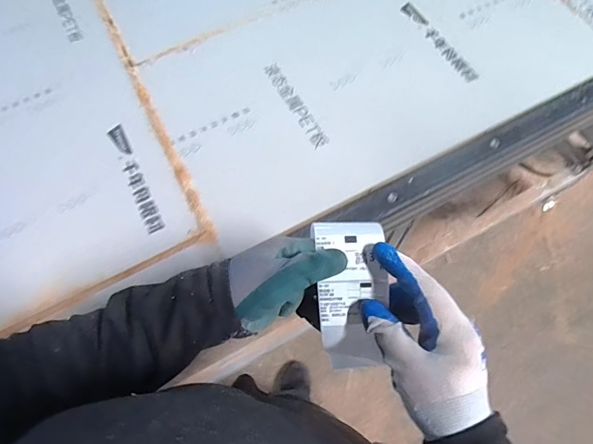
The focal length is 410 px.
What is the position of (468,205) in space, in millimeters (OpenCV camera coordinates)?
(667, -65, 1573)

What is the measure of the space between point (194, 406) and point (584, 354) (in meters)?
1.557

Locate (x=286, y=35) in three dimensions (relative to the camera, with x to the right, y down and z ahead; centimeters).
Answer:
(-1.8, -32.8, 71.1)

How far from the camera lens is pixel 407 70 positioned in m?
0.685

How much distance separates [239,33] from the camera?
0.717 metres

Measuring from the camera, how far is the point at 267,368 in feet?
4.468

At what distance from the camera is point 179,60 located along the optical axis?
697 mm

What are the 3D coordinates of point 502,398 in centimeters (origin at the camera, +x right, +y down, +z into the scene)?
(66.5, 57.0, 132.1)

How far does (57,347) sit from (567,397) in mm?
1530

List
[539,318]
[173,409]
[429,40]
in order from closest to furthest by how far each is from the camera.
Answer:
[173,409] → [429,40] → [539,318]

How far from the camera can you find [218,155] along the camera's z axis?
625mm

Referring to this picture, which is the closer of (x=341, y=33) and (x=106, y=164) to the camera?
(x=106, y=164)

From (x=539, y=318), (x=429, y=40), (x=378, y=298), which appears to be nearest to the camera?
(x=378, y=298)

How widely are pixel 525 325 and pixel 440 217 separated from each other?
46.5 cm

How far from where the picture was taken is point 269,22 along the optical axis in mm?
728

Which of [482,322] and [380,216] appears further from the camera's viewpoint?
[482,322]

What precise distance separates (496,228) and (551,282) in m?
0.263

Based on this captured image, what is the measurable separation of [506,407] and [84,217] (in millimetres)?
1349

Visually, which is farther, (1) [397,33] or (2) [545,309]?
(2) [545,309]

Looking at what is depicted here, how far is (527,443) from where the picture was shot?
4.127 ft

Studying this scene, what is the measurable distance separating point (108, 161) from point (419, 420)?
542mm

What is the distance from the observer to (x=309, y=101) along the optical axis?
66.1 centimetres

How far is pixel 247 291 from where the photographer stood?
0.327 metres
